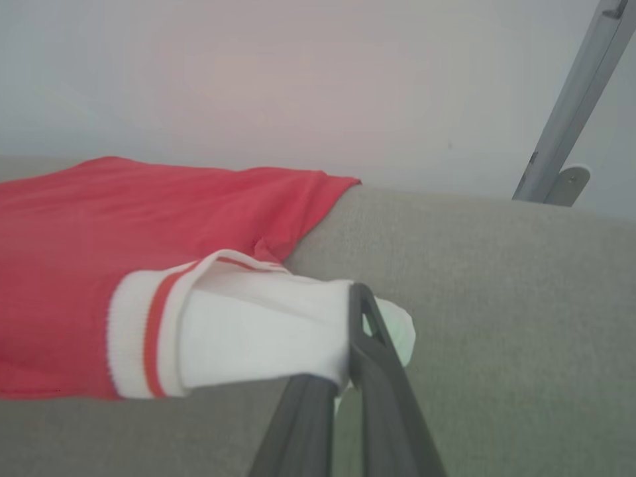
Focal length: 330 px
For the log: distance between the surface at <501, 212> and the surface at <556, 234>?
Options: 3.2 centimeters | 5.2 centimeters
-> 5.2 centimeters
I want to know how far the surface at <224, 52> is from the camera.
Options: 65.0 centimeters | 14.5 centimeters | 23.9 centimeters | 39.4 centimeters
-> 39.4 centimeters
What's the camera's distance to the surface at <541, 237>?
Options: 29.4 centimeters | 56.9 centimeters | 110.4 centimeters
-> 29.4 centimeters
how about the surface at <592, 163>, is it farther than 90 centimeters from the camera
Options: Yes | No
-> No
